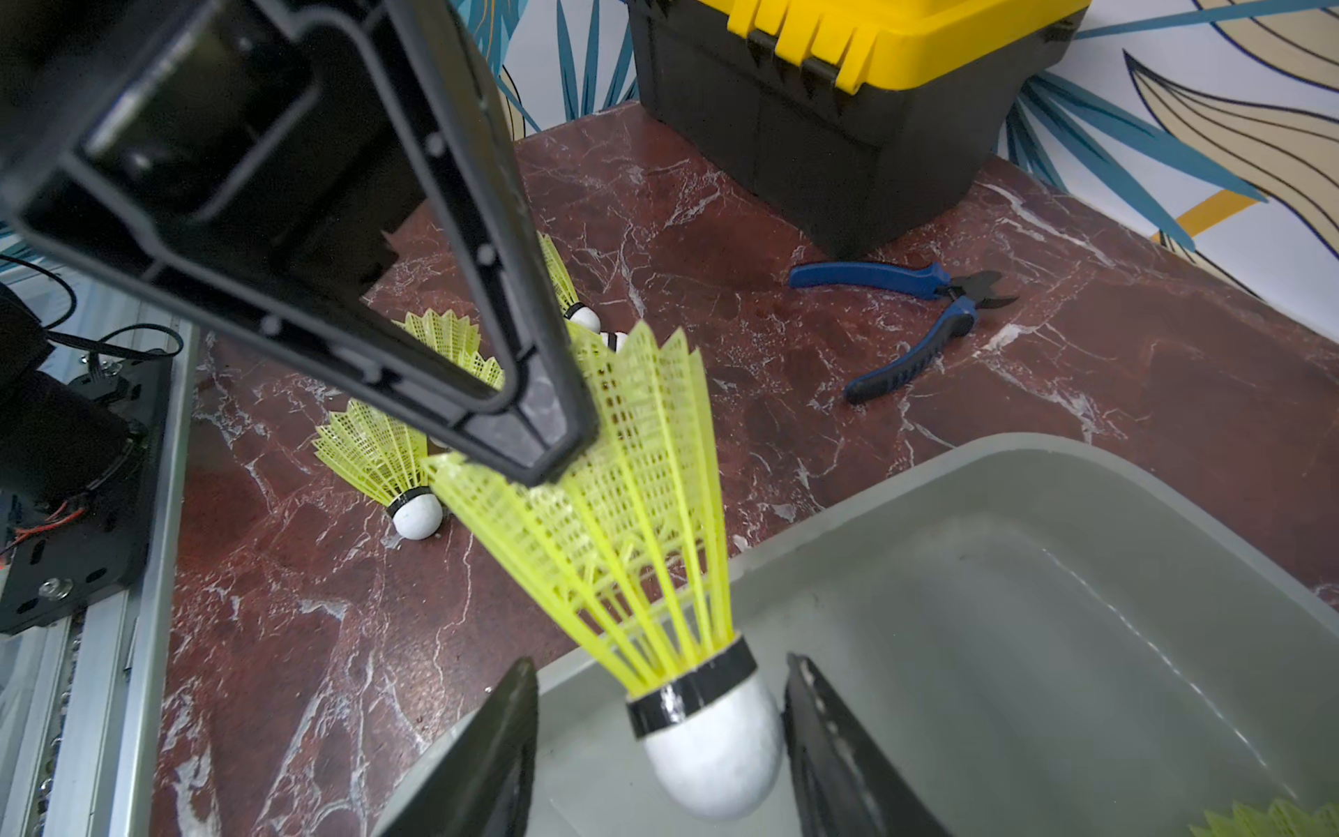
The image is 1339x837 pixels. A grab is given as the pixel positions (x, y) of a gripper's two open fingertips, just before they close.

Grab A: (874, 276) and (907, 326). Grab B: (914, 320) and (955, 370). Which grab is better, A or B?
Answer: B

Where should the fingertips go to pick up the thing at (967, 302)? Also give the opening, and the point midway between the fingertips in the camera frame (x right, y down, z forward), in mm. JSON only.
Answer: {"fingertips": [[914, 320], [951, 377]], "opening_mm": 49, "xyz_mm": [185, -41, 318]}

